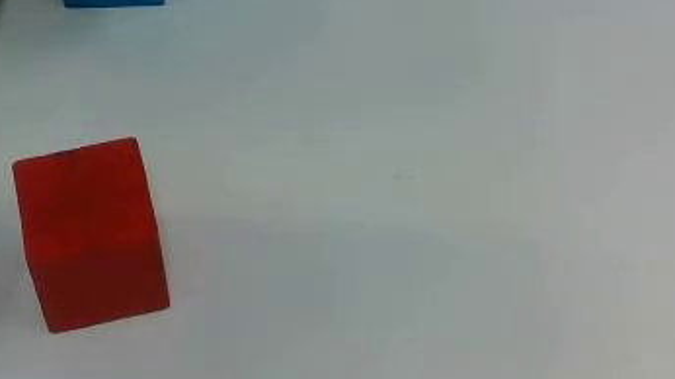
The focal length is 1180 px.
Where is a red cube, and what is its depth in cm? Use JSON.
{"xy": [84, 206], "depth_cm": 43.3}
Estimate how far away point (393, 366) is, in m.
0.437
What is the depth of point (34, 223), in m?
0.429
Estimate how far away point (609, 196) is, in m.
0.482
